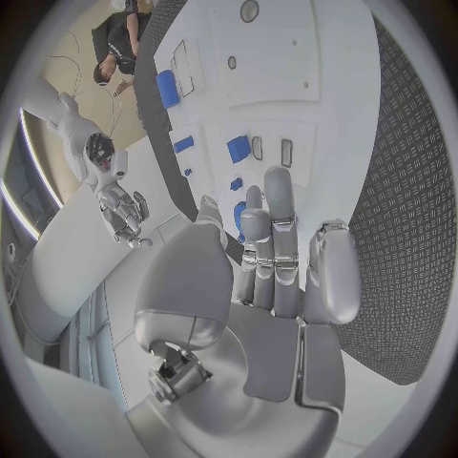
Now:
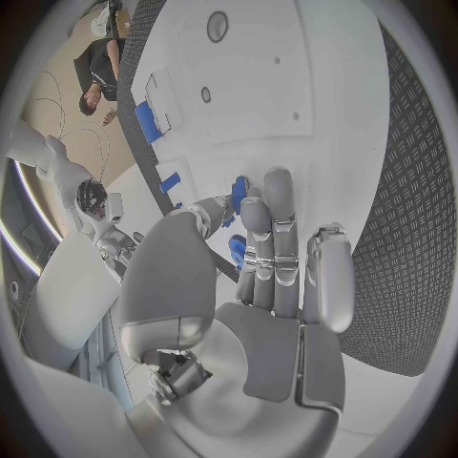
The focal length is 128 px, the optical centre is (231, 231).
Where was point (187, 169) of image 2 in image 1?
[202, 133]
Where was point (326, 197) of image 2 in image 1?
[329, 158]
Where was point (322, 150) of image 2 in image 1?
[325, 115]
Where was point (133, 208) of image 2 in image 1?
[136, 181]
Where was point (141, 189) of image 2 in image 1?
[147, 164]
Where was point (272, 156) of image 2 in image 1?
[284, 119]
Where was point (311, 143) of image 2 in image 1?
[317, 109]
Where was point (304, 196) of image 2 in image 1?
[310, 155]
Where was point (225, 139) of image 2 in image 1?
[244, 102]
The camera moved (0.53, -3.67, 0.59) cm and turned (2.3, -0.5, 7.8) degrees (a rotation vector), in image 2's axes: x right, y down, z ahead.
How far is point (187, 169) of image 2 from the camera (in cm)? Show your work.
Match in image 1: (202, 133)
Lens distortion: too large to triangulate
Depth ≈ 17.9 cm
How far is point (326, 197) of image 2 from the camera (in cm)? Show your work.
Match in image 1: (329, 158)
Lens distortion: too large to triangulate
Depth ≈ 7.8 cm
